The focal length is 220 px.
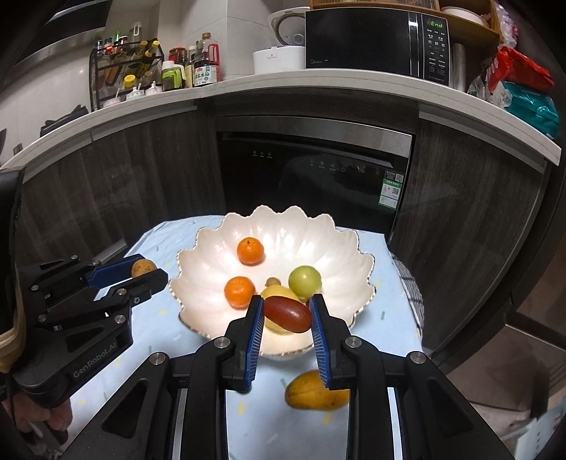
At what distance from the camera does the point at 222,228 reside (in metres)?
0.38

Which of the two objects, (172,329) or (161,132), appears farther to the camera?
(161,132)

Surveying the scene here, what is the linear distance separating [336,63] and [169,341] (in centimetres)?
78.0

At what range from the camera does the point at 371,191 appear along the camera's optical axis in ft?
1.53

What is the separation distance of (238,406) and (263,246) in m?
0.27

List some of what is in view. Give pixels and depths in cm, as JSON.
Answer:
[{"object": "green round fruit", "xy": [304, 281], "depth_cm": 29.0}, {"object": "orange-yellow mango", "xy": [312, 392], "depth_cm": 18.6}, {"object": "dark red oval fruit", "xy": [287, 313], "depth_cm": 11.2}, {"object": "white scalloped bowl", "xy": [211, 243], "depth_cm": 36.1}, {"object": "brown round fruit", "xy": [143, 268], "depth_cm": 14.6}]

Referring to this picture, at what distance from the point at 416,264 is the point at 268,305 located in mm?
504

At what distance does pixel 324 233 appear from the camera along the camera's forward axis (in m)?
0.38

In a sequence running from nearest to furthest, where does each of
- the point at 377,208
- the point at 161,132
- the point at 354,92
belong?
the point at 354,92 → the point at 377,208 → the point at 161,132

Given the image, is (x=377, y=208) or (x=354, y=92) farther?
(x=377, y=208)

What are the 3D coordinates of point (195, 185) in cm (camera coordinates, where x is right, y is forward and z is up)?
(-32.2, 70.8, 20.9)

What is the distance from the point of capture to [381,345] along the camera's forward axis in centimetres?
25.1

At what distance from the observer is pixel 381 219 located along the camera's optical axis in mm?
486

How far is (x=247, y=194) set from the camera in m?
0.72

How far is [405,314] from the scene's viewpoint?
28.0cm

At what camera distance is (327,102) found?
405 mm

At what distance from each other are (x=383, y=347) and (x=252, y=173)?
586 mm

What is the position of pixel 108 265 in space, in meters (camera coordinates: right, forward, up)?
(-0.141, 0.130, -0.017)
